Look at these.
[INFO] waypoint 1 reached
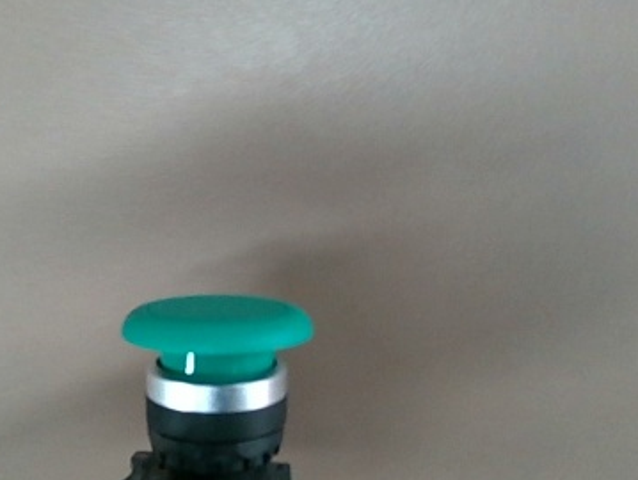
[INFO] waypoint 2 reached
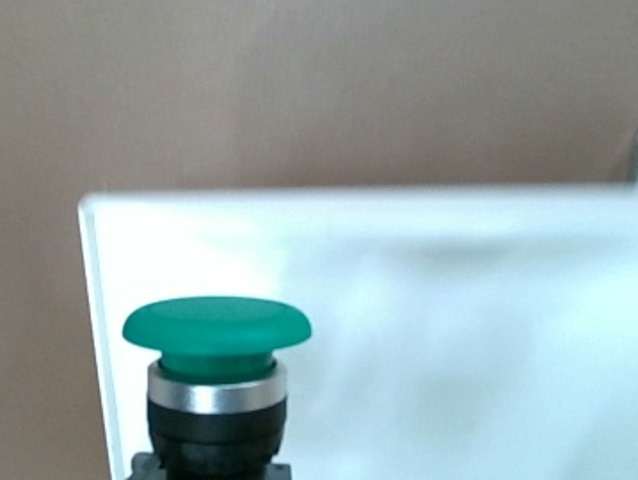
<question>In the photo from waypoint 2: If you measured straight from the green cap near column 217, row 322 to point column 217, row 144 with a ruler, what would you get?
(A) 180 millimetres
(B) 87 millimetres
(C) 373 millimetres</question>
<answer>(A)</answer>
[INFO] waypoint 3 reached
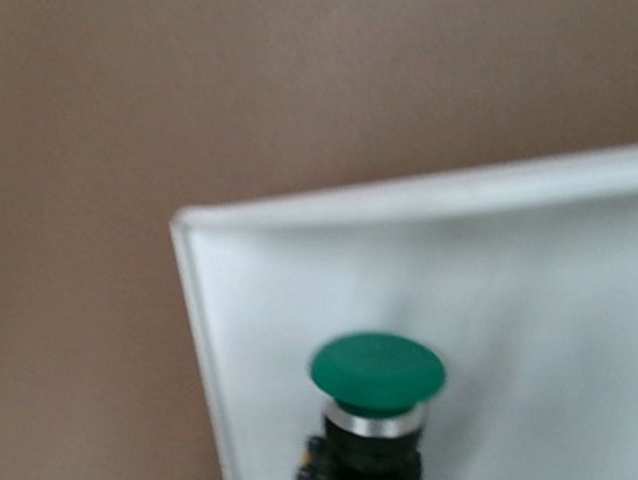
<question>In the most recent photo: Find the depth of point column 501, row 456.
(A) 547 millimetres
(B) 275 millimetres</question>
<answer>(B)</answer>
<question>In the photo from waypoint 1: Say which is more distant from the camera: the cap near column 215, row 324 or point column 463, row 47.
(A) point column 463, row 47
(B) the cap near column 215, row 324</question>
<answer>(A)</answer>
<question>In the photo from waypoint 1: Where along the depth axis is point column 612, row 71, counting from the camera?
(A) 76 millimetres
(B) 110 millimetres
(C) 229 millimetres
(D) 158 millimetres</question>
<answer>(C)</answer>
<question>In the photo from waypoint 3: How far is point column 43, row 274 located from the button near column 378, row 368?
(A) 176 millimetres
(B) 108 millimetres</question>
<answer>(A)</answer>
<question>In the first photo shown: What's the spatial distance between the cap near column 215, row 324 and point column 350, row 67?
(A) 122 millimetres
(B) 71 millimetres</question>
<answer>(A)</answer>
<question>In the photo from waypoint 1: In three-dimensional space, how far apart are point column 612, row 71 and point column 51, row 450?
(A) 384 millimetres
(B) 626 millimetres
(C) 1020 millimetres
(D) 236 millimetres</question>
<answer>(D)</answer>
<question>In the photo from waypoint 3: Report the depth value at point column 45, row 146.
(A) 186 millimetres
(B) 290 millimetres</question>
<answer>(B)</answer>
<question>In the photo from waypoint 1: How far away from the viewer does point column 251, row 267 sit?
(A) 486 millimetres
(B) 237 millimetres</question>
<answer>(B)</answer>
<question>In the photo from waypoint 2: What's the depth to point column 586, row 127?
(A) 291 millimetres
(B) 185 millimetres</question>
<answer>(A)</answer>
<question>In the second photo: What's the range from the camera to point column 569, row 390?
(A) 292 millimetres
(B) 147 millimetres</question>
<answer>(A)</answer>
